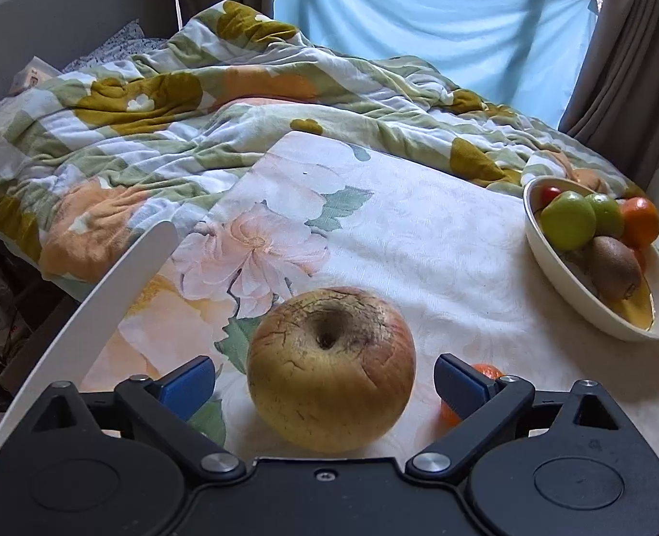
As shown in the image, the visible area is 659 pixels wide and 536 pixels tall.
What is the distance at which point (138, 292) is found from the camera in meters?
0.186

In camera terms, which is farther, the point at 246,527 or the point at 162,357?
the point at 162,357

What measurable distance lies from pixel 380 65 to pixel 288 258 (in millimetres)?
1065

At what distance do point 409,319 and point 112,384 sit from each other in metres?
0.171

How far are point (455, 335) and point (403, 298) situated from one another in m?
0.040

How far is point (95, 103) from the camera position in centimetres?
62.2

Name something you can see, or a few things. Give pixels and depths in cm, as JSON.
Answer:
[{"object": "wrinkled yellow-red apple", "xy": [330, 369], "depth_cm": 11.9}, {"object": "blue sheet", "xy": [422, 13], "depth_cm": 112.4}, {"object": "rumpled quilt", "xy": [171, 124], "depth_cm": 71.9}]

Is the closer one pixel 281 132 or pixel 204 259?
pixel 204 259

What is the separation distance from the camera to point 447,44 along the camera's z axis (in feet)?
3.876

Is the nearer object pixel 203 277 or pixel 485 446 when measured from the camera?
pixel 485 446

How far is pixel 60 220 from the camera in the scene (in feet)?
1.601

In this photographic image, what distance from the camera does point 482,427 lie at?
0.071 m

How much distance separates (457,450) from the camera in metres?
0.064

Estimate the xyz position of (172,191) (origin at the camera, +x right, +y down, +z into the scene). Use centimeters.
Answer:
(-25.9, -12.7, 54.6)

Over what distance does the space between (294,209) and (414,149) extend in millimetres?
498

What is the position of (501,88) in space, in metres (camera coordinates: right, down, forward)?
(0.708, -0.744, 1.228)

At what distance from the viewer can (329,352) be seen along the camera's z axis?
0.124 m

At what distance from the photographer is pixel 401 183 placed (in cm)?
30.8
